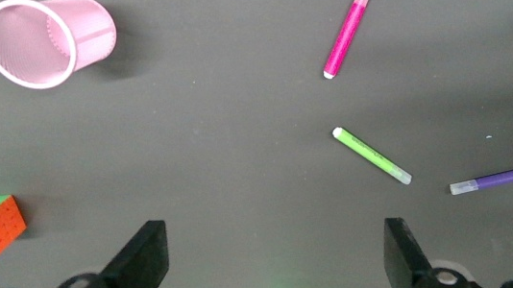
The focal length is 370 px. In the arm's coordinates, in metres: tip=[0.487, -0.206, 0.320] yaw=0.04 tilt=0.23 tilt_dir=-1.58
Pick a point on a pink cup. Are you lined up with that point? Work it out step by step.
Pink cup: at (51, 40)
Where the gripper would land: (294, 70)
Offset right in the picture ≈ -0.299 m
Offset up in the picture ≈ 0.048 m
Picture right, in the arm's axes = (cos(yaw), sin(yaw)) = (cos(0.04), sin(0.04)) = (0.999, 0.040)
Picture up, in the arm's axes = (-sin(yaw), cos(yaw)) = (-0.040, 0.999)
Move = offset right · picture right + offset up · picture up = -0.299 · (0.999, 0.040) + 0.048 · (-0.040, 0.999) = (-0.301, 0.036) m
Goal = tip + move = (0.487, -0.206) + (-0.301, 0.036) = (0.186, -0.170) m
Length of the move = √((-0.301)² + 0.036²) = 0.303 m
Lined up (within 0.02 m)? 0.303 ≥ 0.02, so no
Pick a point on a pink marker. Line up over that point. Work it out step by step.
Pink marker: at (350, 27)
Where the gripper would land: (294, 70)
Offset right in the picture ≈ 0.069 m
Offset up in the picture ≈ 0.055 m
Picture right, in the arm's axes = (cos(yaw), sin(yaw)) = (cos(0.04), sin(0.04)) = (0.999, 0.040)
Picture up, in the arm's axes = (-sin(yaw), cos(yaw)) = (-0.040, 0.999)
Move = offset right · picture right + offset up · picture up = 0.069 · (0.999, 0.040) + 0.055 · (-0.040, 0.999) = (0.067, 0.058) m
Goal = tip + move = (0.487, -0.206) + (0.067, 0.058) = (0.554, -0.148) m
Length of the move = √(0.067² + 0.058²) = 0.089 m
Lined up before moving (within 0.02 m)? 0.089 ≥ 0.02, so no
